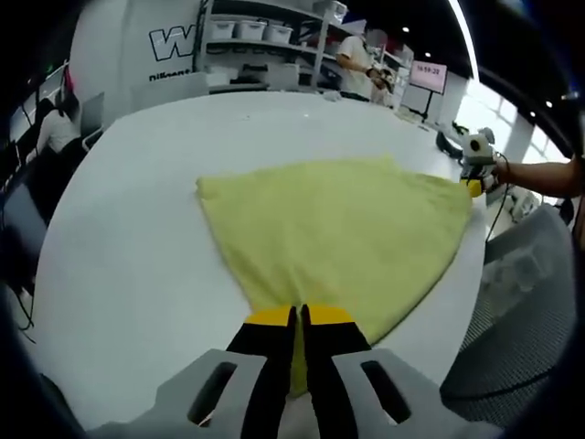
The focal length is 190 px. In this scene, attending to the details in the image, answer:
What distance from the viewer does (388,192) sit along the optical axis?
251 millimetres

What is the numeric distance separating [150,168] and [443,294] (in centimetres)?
41.5

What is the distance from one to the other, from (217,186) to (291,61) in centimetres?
320.6

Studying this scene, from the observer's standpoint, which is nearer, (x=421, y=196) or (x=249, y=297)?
(x=249, y=297)

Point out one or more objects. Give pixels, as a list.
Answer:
- grey mesh chair [522, 310]
- smooth white round desk [128, 229]

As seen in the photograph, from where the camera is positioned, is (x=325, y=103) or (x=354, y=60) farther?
(x=354, y=60)

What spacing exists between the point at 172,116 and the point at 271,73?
181.0cm

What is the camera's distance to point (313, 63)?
2.432 meters

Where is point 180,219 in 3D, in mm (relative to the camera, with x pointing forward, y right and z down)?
(169, -116, 0)

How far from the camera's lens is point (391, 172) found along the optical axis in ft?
1.017

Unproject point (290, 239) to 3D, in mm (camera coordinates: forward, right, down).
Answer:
(162, -6, 16)

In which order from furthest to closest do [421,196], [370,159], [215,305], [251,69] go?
[251,69]
[370,159]
[421,196]
[215,305]

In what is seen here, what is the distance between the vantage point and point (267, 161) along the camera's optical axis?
0.276m

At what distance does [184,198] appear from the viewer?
0.192 metres

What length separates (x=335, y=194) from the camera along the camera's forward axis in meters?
0.226

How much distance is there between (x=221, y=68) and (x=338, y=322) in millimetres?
2444

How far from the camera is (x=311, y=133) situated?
1.318 ft

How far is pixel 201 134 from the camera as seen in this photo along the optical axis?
0.338 m
